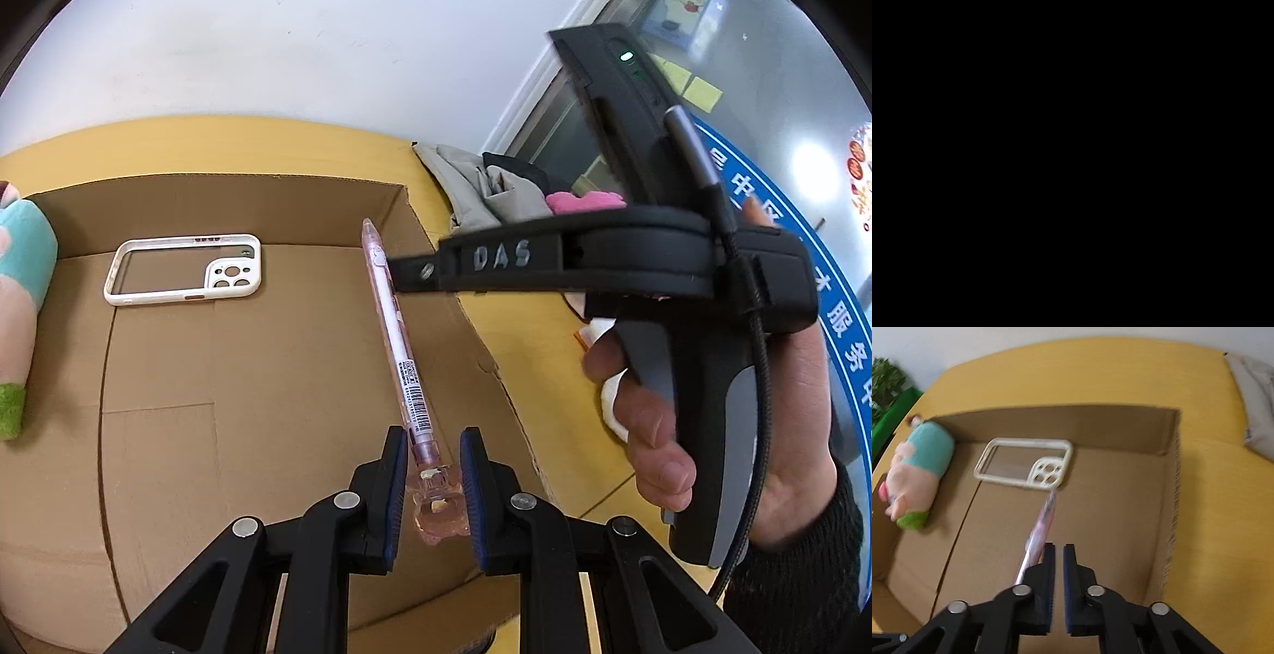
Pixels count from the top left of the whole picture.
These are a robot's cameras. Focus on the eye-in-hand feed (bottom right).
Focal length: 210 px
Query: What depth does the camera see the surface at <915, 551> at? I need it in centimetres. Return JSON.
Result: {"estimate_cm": 27.3}
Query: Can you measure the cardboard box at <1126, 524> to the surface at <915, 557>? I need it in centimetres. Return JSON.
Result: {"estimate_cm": 33.7}
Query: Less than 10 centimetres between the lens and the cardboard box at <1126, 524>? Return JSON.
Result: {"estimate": false}
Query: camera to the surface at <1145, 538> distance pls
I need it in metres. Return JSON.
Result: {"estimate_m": 0.218}
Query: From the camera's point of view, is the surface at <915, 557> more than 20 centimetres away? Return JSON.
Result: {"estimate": true}
